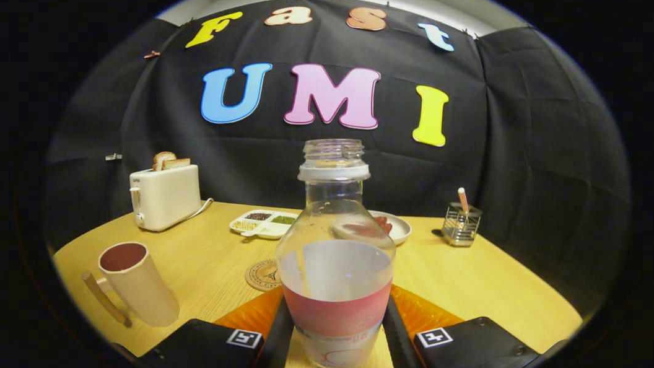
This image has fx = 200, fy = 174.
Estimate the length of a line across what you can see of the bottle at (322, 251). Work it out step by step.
True size ≈ 5.6 cm
Edges: (277, 246), (393, 261)
Size in the image = sqrt((393 - 277)^2 + (261 - 246)^2) = 117 px
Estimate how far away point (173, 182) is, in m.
0.415
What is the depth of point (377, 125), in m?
0.711
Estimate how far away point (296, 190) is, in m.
0.761
